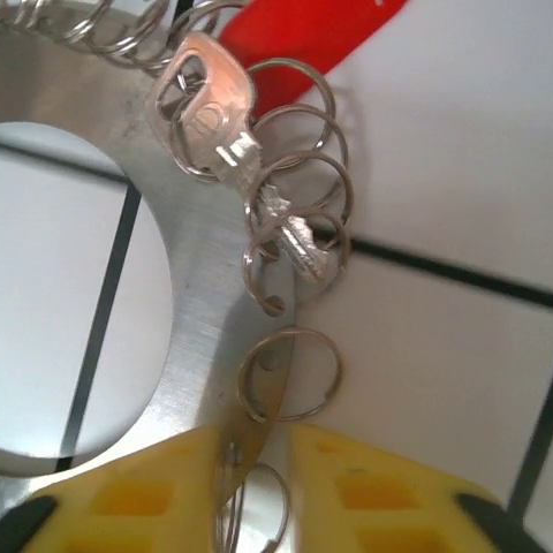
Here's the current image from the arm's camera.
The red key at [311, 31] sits 3 inches from the gripper's fingertips.
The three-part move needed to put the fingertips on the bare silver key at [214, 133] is 0 inches left, 2 inches up and 1 inch forward.
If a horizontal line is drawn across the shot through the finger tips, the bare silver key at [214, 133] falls above it.
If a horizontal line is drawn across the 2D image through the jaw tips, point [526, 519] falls below it.
